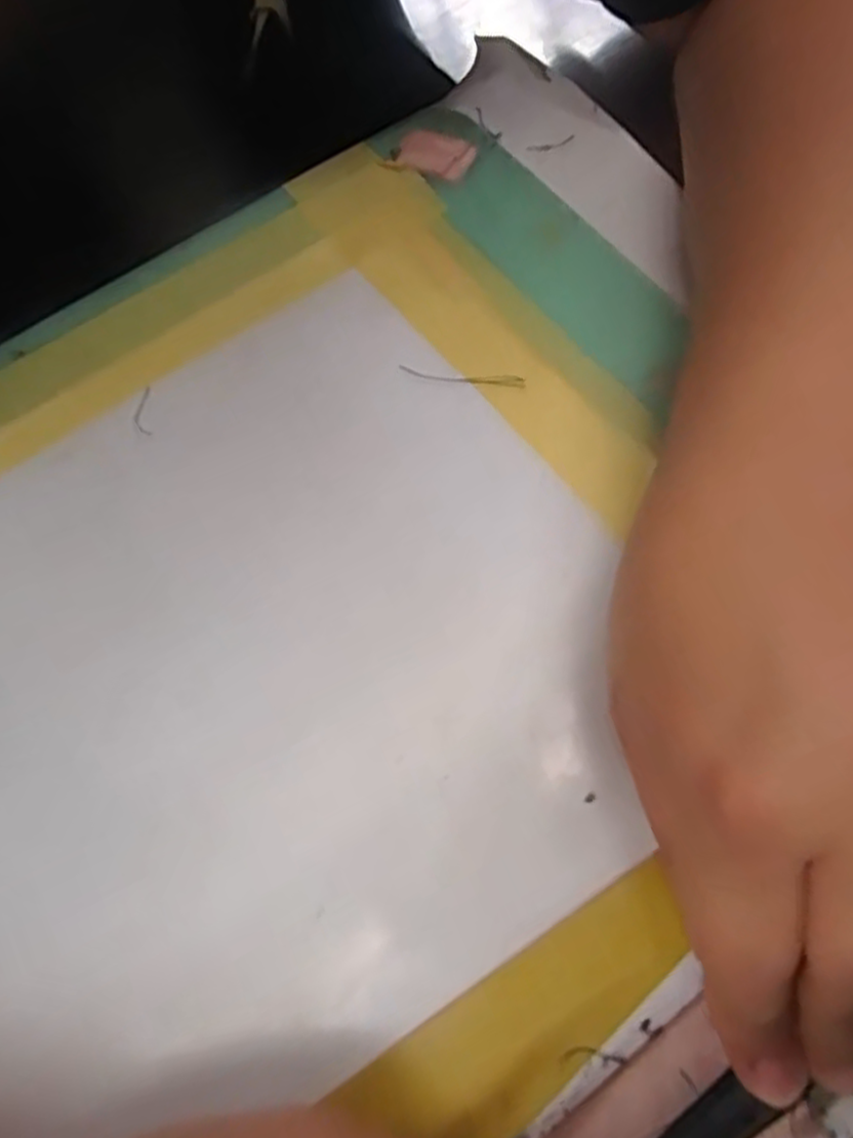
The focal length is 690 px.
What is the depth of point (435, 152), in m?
0.282
